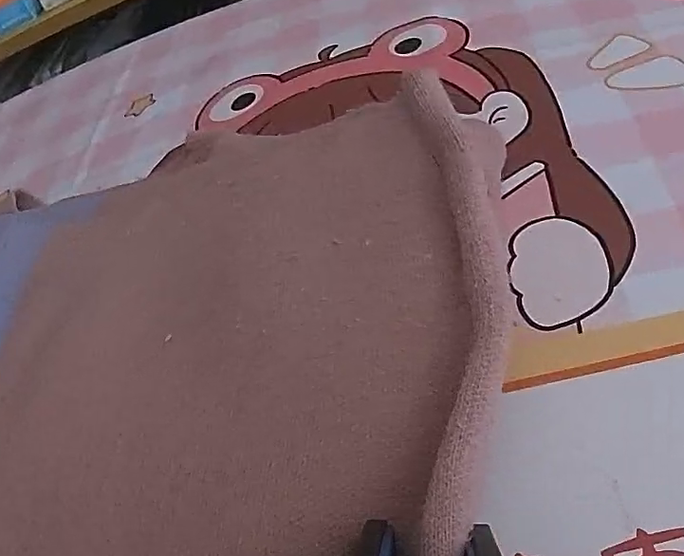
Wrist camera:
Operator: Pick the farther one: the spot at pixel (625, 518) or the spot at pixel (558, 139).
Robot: the spot at pixel (558, 139)
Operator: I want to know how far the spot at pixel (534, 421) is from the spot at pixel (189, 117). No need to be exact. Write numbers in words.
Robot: ten inches
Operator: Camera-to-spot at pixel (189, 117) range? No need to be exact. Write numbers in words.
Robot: fourteen inches
